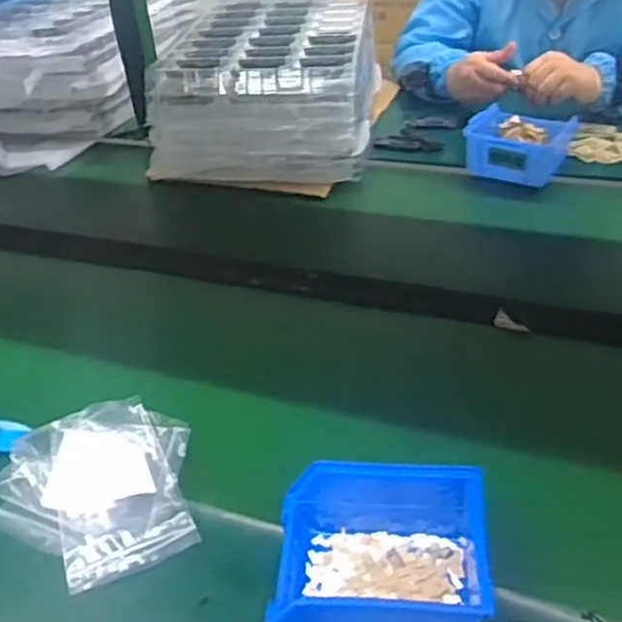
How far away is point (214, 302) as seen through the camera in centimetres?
87.1

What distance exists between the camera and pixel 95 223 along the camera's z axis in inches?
45.99

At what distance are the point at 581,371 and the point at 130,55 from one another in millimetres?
789

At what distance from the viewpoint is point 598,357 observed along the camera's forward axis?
75.2 centimetres

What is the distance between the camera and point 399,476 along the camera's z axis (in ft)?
1.77

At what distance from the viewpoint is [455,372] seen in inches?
32.08

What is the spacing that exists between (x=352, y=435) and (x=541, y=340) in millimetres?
229

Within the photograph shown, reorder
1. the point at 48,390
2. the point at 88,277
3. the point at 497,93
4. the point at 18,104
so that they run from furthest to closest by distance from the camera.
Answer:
1. the point at 18,104
2. the point at 497,93
3. the point at 88,277
4. the point at 48,390

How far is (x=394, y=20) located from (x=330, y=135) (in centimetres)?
115.1

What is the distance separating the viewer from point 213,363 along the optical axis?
35.63 inches

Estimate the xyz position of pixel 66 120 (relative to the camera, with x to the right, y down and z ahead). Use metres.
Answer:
(-0.413, -0.321, 1.206)

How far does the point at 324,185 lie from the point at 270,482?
18.64 inches

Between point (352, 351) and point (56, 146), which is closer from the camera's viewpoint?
point (352, 351)

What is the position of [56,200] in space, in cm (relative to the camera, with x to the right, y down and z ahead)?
(-40.9, -17.7, 115.8)

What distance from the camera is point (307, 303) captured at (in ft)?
2.76

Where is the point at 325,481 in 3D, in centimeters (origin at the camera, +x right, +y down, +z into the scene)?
(1.0, 12.2, 54.4)

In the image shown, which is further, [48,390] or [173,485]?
[48,390]

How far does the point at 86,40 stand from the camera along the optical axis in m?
1.12

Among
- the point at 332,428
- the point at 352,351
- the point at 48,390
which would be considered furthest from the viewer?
the point at 352,351

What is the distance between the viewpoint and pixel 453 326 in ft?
2.59

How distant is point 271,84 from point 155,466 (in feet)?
1.75

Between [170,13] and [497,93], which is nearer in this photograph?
[497,93]

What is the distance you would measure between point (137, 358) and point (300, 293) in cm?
26.4
